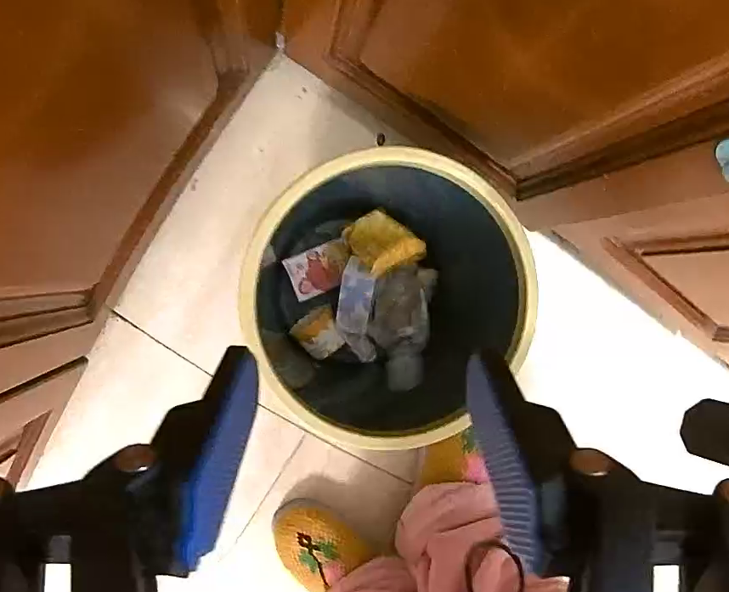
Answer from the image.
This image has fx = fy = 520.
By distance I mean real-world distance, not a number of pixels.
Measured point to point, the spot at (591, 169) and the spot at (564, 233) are 7.5 inches apart.
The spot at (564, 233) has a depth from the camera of 22.6 inches.
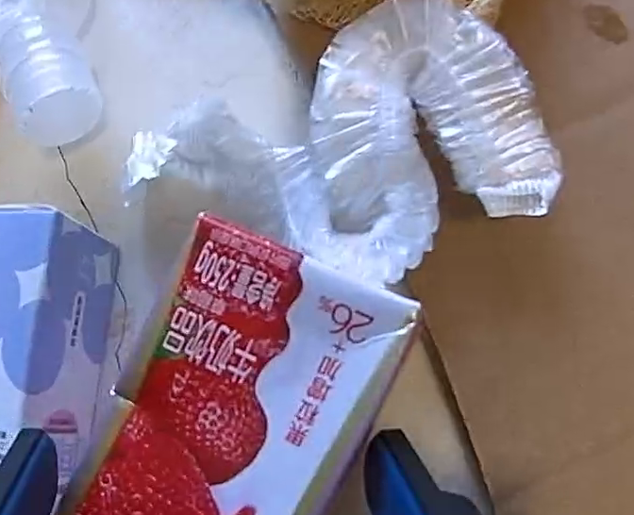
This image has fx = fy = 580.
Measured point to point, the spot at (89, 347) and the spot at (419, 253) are 3.3 inches apart.
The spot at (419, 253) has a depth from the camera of 4.8 inches.
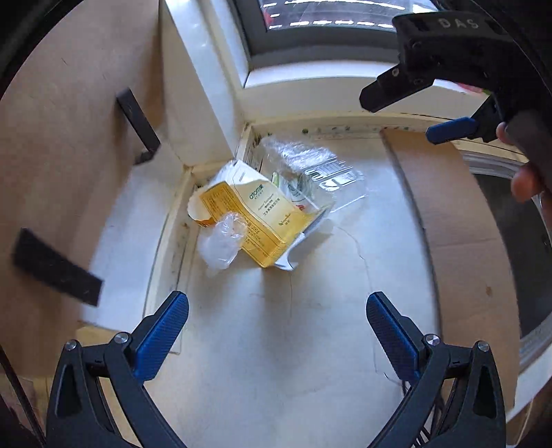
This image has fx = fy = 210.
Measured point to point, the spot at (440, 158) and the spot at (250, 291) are 14.4 inches apart.
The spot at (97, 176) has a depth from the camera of 4.5 inches.
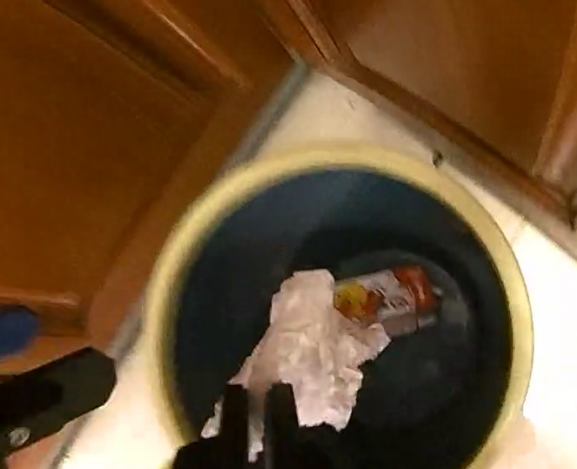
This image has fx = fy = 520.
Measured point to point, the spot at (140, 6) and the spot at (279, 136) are 11.0 inches apart.
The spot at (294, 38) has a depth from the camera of 16.9 inches.
